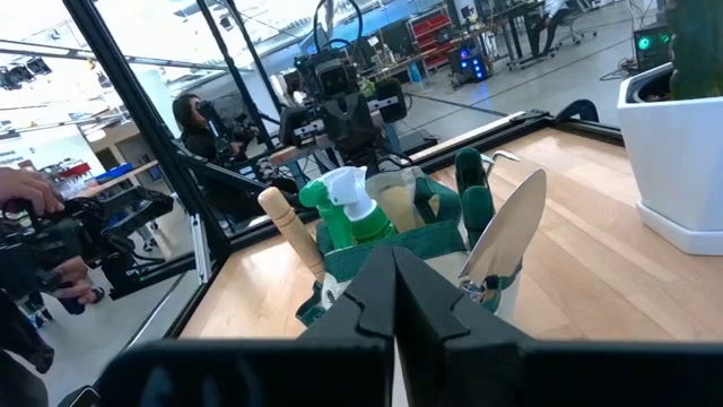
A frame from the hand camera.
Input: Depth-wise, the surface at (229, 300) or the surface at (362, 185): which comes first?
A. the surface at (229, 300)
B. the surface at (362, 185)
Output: B
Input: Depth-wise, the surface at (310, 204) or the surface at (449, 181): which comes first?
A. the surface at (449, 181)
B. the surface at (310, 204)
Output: B
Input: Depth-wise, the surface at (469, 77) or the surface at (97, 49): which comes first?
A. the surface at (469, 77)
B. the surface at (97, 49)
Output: B
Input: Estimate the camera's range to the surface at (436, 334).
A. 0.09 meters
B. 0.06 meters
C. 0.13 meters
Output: B
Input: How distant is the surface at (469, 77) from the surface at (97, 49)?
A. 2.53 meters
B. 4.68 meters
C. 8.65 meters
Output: B
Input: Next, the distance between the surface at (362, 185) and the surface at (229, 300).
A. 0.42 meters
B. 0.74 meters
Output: A
